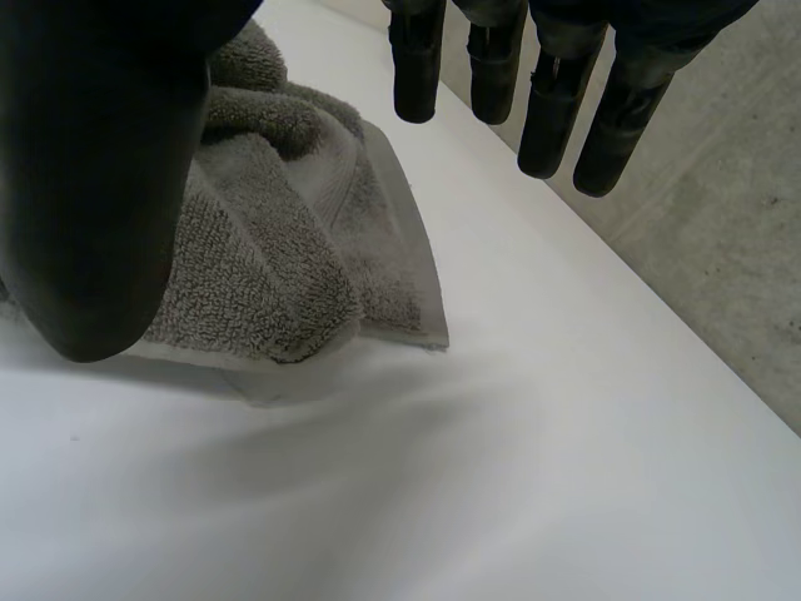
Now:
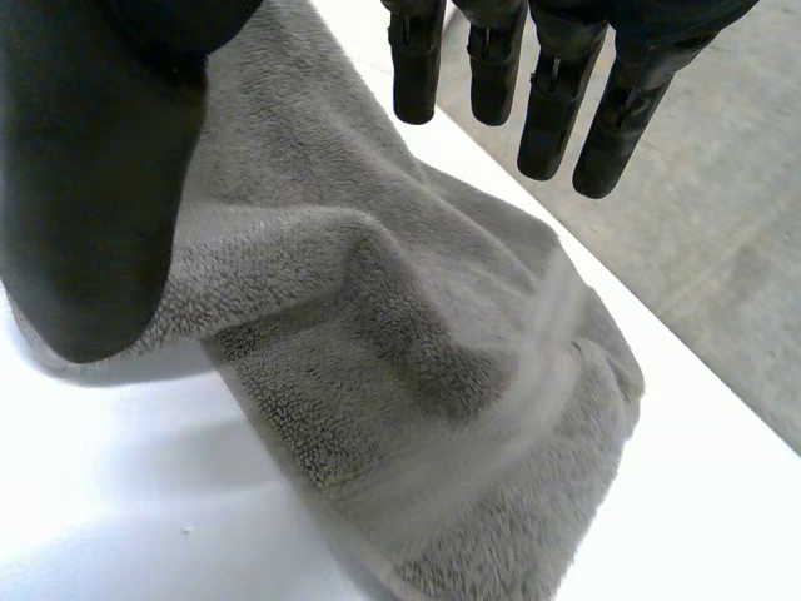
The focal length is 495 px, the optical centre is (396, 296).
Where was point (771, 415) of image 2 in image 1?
[704, 328]
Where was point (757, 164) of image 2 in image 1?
[698, 95]
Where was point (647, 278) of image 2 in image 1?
[600, 209]
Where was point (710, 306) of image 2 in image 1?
[654, 231]
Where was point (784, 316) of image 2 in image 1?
[717, 236]
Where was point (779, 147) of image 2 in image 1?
[716, 77]
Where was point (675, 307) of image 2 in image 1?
[624, 235]
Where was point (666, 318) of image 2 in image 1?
[616, 246]
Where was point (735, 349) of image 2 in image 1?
[675, 271]
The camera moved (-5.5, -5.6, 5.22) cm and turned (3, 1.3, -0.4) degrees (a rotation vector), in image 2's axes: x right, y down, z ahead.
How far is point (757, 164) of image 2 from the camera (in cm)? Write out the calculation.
Match in image 1: (698, 95)
Lens distortion: small
With the camera's turn undone = (698, 95) rotated by (-3, -1.3, 0.4) degrees = (678, 129)
Shift in x = 678 - 757 = -79 px
Pixels from centre = 678 - 396 = 282 px
Depth = (focal length * move right - pixels from centre * move ahead) / shift = (495 * (-5.5) - 282 * 5.22) / (-79) = (-2722.5 - 1472.04) / (-79) = -4194.54 / (-79) = 53.1 cm
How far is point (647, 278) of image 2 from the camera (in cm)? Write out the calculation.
Match in image 1: (600, 209)
Lens distortion: small
With the camera's turn undone = (600, 209) rotated by (-3, -1.3, 0.4) degrees = (586, 238)
Shift in x = 586 - 647 = -61 px
Pixels from centre = 586 - 396 = 190 px
Depth = (focal length * move right - pixels from centre * move ahead) / shift = (495 * (-5.5) - 190 * 5.22) / (-61) = (-2722.5 - 991.8) / (-61) = -3714.3 / (-61) = 60.9 cm
